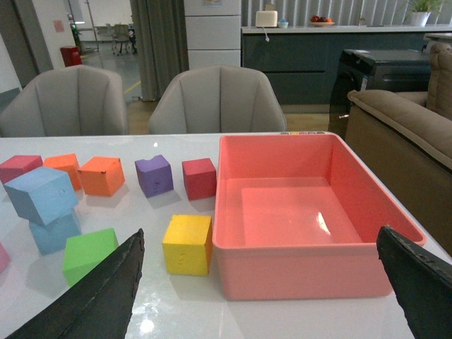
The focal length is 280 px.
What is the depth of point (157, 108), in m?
0.96
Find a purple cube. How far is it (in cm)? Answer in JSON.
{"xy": [154, 173], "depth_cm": 55.6}
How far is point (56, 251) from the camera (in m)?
0.45
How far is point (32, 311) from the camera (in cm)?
36.4
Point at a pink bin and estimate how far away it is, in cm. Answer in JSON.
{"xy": [301, 211], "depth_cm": 52.6}
